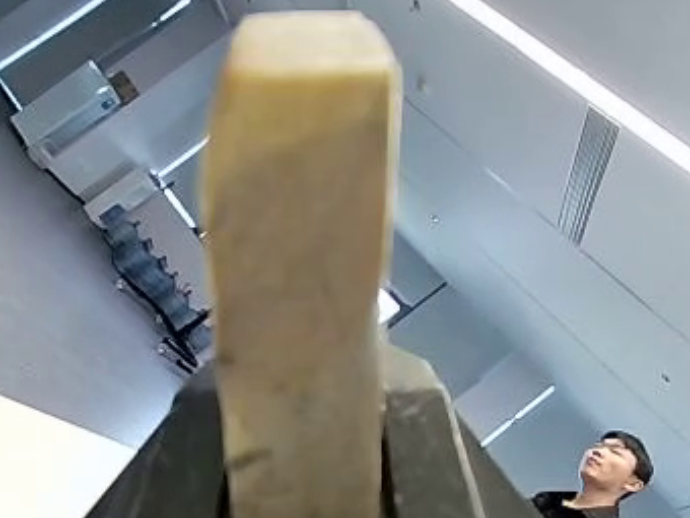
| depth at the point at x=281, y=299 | 0.05 metres |
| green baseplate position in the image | not in the image |
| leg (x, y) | x=299, y=319 |
